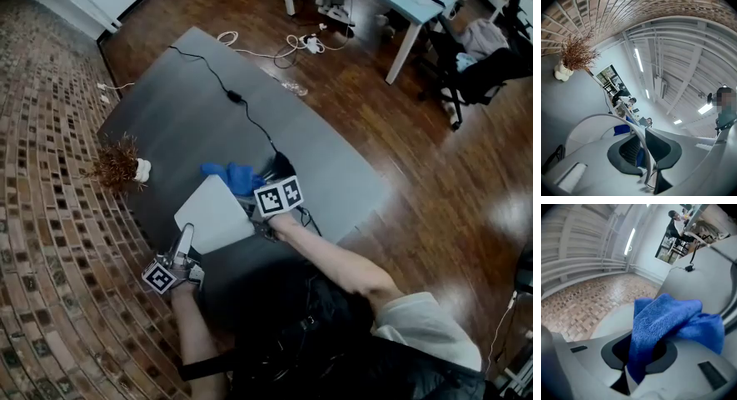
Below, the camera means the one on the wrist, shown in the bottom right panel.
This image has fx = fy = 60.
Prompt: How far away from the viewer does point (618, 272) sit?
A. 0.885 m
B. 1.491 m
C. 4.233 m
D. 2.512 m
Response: D

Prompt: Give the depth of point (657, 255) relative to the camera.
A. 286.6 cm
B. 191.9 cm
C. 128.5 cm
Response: A

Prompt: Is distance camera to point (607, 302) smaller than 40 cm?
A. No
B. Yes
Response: A

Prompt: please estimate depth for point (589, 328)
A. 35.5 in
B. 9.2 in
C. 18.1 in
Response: C

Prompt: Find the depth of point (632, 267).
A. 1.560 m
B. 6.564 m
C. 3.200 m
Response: C

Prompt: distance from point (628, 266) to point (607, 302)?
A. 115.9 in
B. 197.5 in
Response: A

